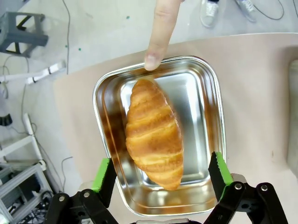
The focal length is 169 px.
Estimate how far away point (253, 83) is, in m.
0.185
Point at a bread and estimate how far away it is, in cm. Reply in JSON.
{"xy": [153, 133], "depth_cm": 18.0}
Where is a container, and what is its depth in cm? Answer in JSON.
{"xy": [104, 117], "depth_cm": 18.5}
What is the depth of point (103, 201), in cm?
10.3
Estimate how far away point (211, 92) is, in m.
0.161
